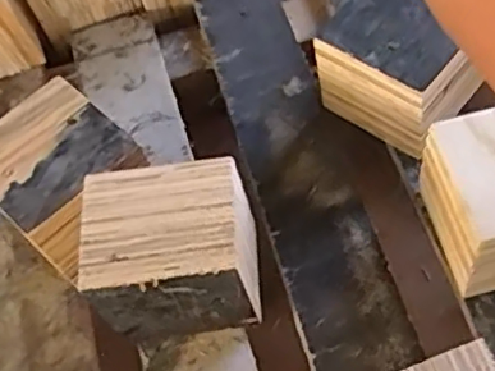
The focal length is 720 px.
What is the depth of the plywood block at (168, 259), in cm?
45.7
